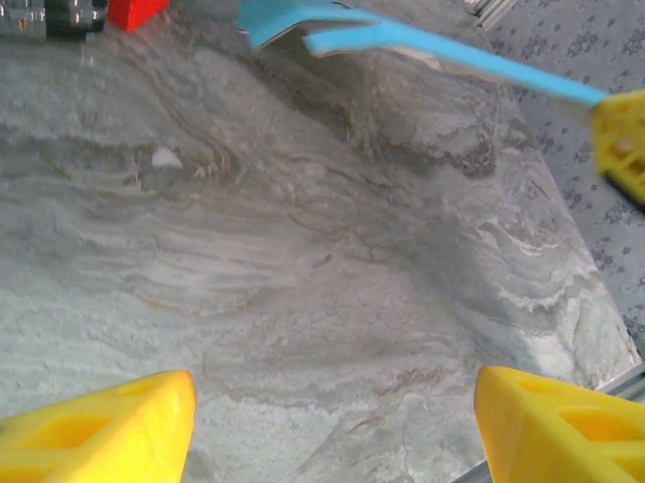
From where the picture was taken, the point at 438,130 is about 50.8 centimeters away.
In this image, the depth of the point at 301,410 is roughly 27.7 centimeters.
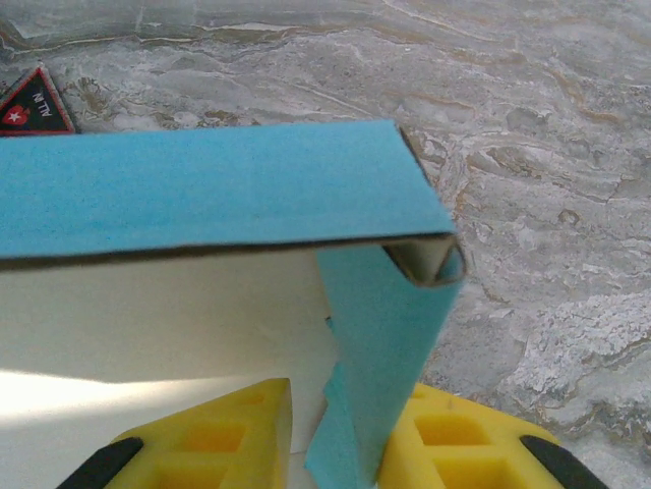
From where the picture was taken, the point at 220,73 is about 28.4 centimeters away.
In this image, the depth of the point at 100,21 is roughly 29.1 centimeters.
